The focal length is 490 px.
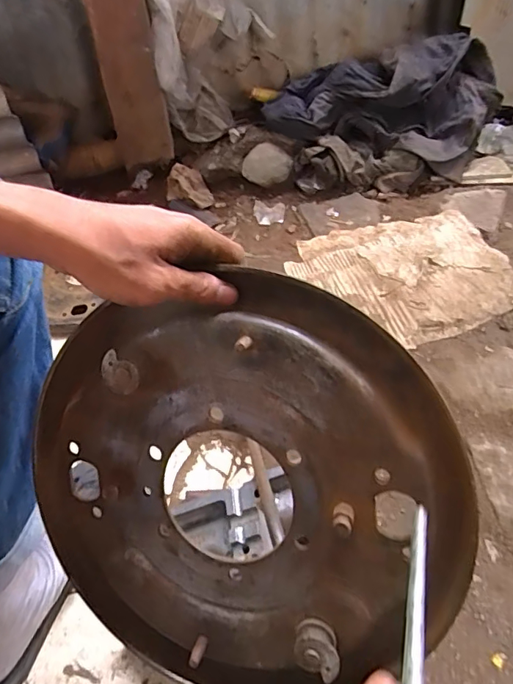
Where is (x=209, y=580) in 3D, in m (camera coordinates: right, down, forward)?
(-0.033, 0.164, 0.365)

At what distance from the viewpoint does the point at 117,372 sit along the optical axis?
1.068 ft

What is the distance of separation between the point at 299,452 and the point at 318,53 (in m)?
1.06

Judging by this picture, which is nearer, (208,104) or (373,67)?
(373,67)

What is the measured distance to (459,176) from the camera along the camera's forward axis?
39.37 inches

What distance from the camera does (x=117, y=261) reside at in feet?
0.88

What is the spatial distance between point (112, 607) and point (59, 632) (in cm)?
19.2

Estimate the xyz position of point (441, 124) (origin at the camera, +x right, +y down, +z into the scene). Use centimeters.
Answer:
(38.3, -45.0, 97.3)

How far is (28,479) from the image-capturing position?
41.9 cm

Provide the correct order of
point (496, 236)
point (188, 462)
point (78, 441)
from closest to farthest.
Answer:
point (78, 441)
point (188, 462)
point (496, 236)

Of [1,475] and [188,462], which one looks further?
[188,462]

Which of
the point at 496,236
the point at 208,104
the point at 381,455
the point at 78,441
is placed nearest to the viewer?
the point at 381,455

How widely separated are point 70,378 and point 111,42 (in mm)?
845

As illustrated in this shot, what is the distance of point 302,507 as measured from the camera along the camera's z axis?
33.5cm

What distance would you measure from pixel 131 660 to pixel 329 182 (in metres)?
0.86

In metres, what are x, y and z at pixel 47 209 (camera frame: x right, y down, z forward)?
(-0.115, -0.073, 0.259)

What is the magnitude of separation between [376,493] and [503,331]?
0.53m

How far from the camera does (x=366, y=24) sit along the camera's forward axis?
103.8 centimetres

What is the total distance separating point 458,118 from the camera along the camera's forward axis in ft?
3.17

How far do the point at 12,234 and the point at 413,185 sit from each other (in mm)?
905

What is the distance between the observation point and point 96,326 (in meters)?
0.34

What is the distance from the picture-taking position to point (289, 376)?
1.018ft

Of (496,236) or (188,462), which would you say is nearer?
(188,462)
